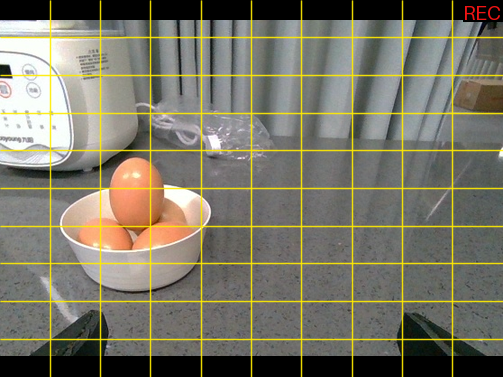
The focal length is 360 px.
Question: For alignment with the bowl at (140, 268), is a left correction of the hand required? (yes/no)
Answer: yes

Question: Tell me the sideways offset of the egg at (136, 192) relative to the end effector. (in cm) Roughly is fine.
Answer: left by 7 centimetres

